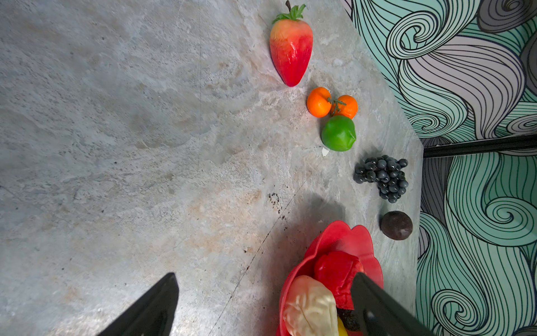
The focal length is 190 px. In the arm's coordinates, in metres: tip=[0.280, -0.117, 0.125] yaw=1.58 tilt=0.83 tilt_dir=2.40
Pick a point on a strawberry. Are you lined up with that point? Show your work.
Strawberry: pixel (290, 49)
Spot straight below the gripper: (190, 238)
Gap right in the image ≈ 0.102 m
Gap up in the image ≈ 0.211 m
Image right, in the arm's axes = (cos(yaw), sin(yaw)) = (cos(1.58), sin(1.58)) = (-0.009, 1.000)
Image up, in the arm's axes = (-sin(yaw), cos(yaw)) = (-1.000, -0.009)
Move = gap right · image right + gap up · image up = 0.102 · (-0.009, 1.000) + 0.211 · (-1.000, -0.009) = (-0.212, 0.100) m
Goal = tip + move = (0.280, -0.117) + (-0.212, 0.100) = (0.068, -0.017) m
Distance to move = √((-0.212)² + 0.100²) = 0.234 m
Lined up (within 0.02 m)? 0.234 ≥ 0.02, so no
